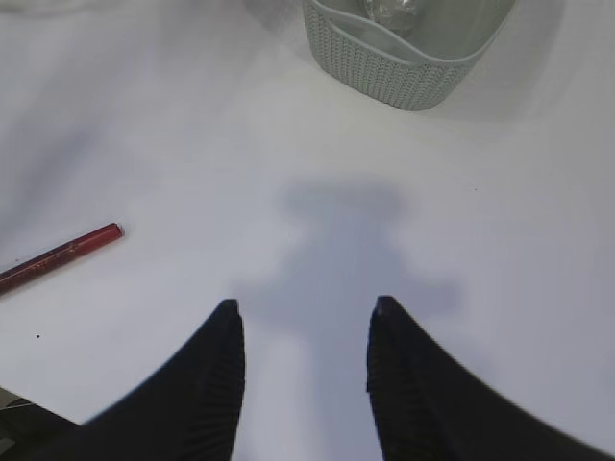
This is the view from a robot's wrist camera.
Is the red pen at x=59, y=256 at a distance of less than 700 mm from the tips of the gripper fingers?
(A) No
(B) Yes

B

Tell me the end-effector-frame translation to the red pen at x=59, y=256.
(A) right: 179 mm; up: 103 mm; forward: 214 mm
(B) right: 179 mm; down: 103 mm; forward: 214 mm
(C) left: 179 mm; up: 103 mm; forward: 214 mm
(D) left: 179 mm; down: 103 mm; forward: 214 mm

D

